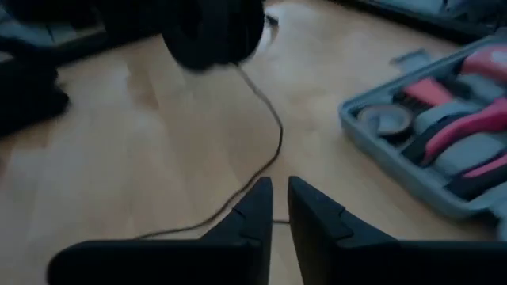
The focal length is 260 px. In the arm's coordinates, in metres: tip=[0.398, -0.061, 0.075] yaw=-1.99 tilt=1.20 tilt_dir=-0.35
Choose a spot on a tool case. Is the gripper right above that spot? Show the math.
Tool case: pixel (470, 157)
Going straight down, the gripper lands at: (294, 264)
Error right in the image ≈ 0.127 m
Error up in the image ≈ 0.054 m
Image right, in the arm's axes = (cos(yaw), sin(yaw)) = (cos(-1.99), sin(-1.99)) = (-0.407, -0.913)
Image up, in the arm's axes = (-sin(yaw), cos(yaw)) = (0.913, -0.407)
Move = error right · image right + error up · image up = 0.127 · (-0.407, -0.913) + 0.054 · (0.913, -0.407) = (-0.002, -0.138) m
New position = tip + move = (0.398, -0.061) + (-0.002, -0.138) = (0.396, -0.199) m
Length of the move = √((-0.002)² + (-0.138)²) = 0.138 m
Lined up (within 0.02 m)? 0.138 ≥ 0.02, so no
